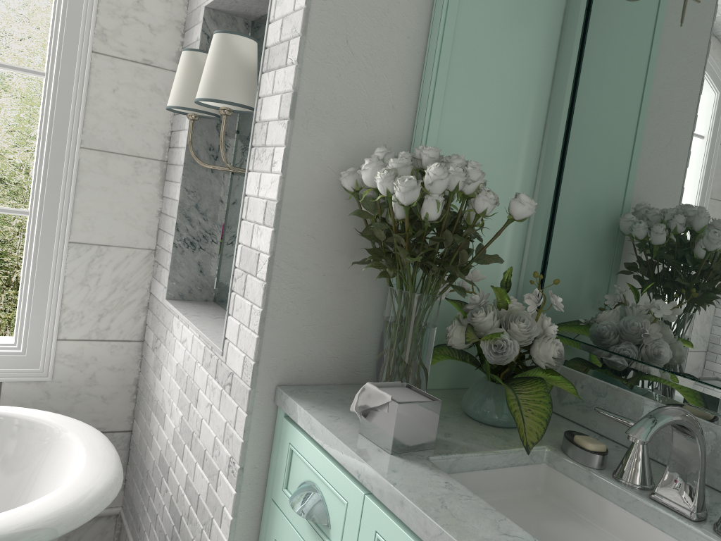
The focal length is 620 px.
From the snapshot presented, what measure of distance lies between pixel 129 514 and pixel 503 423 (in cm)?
175

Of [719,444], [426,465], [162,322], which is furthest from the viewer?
[162,322]

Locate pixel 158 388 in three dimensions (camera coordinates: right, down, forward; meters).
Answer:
(-0.75, 0.54, 2.32)

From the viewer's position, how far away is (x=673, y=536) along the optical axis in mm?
1163

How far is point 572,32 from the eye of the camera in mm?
1786

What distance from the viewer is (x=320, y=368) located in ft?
5.38

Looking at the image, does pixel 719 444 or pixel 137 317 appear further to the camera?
pixel 137 317

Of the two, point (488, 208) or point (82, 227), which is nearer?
point (488, 208)

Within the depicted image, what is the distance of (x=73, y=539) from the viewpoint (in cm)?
256

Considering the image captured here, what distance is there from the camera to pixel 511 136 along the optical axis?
178cm

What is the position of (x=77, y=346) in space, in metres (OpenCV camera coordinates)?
(-1.12, 0.41, 2.47)

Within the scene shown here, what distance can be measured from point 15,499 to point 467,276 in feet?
5.31

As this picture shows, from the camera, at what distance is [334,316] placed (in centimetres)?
164

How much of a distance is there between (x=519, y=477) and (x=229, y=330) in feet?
2.75

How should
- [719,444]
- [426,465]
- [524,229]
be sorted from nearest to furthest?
[426,465] → [719,444] → [524,229]

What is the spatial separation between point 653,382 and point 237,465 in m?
1.03

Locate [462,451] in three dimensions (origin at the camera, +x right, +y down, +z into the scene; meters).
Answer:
(0.22, 0.44, 1.33)

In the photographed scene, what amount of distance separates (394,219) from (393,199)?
0.04 m

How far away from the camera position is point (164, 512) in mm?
2088

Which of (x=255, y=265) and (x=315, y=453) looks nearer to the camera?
(x=315, y=453)

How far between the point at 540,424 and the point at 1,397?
2.03 meters

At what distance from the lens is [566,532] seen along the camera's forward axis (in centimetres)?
127

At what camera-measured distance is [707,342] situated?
4.53 ft
